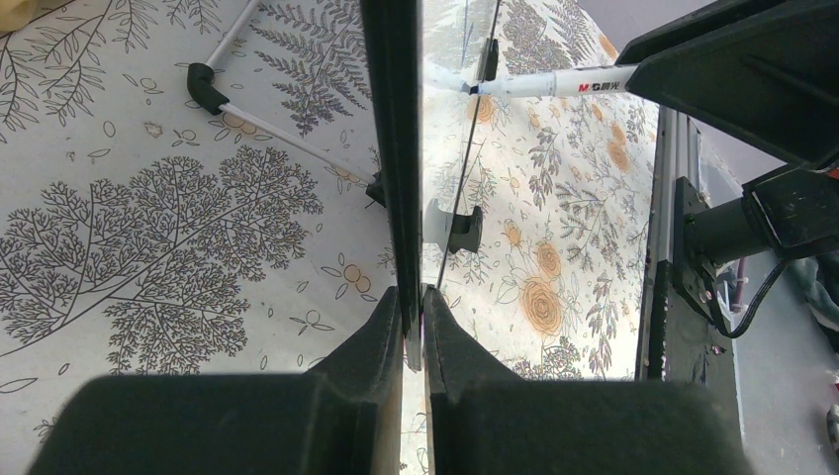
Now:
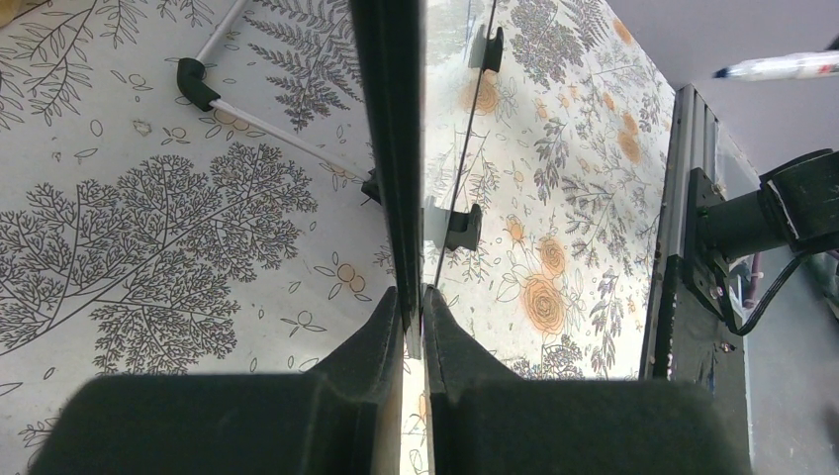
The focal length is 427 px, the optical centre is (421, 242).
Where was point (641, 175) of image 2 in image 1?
[630, 183]
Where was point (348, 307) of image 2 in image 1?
[355, 307]
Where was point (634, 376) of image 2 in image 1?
[630, 377]
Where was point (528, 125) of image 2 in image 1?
[522, 133]
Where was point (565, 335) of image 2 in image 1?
[563, 337]
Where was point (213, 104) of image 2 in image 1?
[222, 108]
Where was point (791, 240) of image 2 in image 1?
[775, 245]
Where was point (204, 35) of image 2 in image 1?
[212, 41]
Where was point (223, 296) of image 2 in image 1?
[233, 295]
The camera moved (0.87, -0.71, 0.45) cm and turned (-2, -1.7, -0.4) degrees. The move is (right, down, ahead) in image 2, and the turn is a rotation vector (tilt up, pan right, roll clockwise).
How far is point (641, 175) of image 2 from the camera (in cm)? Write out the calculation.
Match in image 1: (630, 183)
Lens distortion: small
Without the rotation = (630, 183) rotated by (2, 1.7, 0.4) degrees = (648, 168)
Disparity in x = 648 - 641 = 7 px, too small to triangulate
Depth by eye ~ 44.8 cm
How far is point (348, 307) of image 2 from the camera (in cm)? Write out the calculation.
Match in image 1: (355, 307)
Lens distortion: small
Without the rotation = (355, 307) rotated by (2, 1.7, 0.4) degrees = (368, 291)
Disparity in x = 368 - 348 = 20 px
Pixels from centre = 368 - 421 = -53 px
Depth = (focal length * move right - pixels from centre * move ahead) / disparity = (427 * 0.87 - (-53) * 0.45) / 20 = (371.49 - (-23.85)) / 20 = 395.34 / 20 = 19.8 cm
